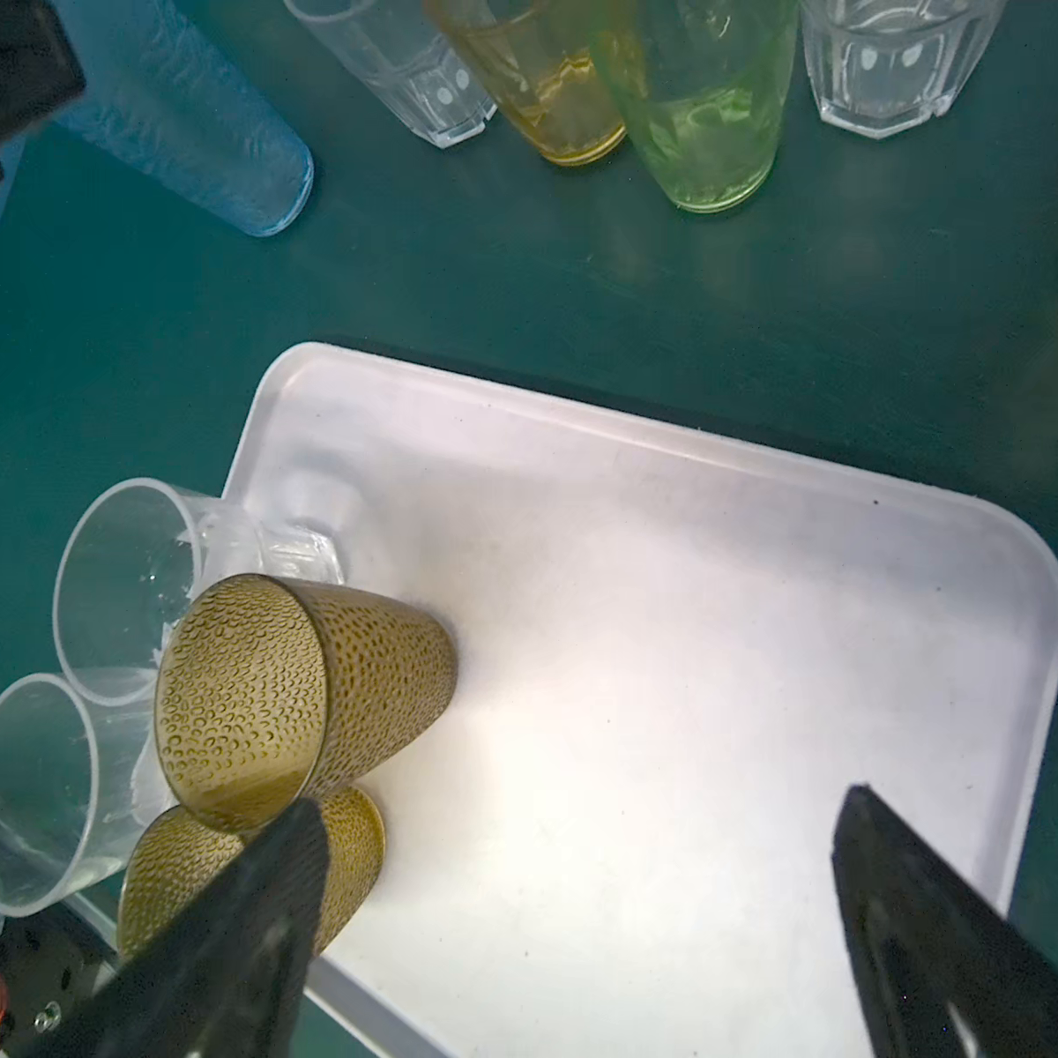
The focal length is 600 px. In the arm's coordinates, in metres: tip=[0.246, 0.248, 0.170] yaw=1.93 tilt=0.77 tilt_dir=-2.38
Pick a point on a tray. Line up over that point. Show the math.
Tray: pixel (747, 626)
Going straight down, the gripper lands at: (698, 709)
Error right in the image ≈ 0.021 m
Error up in the image ≈ 0.031 m
Image right, in the arm's axes = (cos(yaw), sin(yaw)) = (cos(1.93), sin(1.93)) = (-0.352, 0.936)
Image up, in the arm's axes = (-sin(yaw), cos(yaw)) = (-0.936, -0.352)
Move = error right · image right + error up · image up = 0.021 · (-0.352, 0.936) + 0.031 · (-0.936, -0.352) = (-0.036, 0.009) m
Target = tip + move = (0.246, 0.248) + (-0.036, 0.009) = (0.210, 0.257) m
Length of the move = √((-0.036)² + 0.009²) = 0.037 m
Already lined up (within 0.02 m)? 0.037 ≥ 0.02, so no
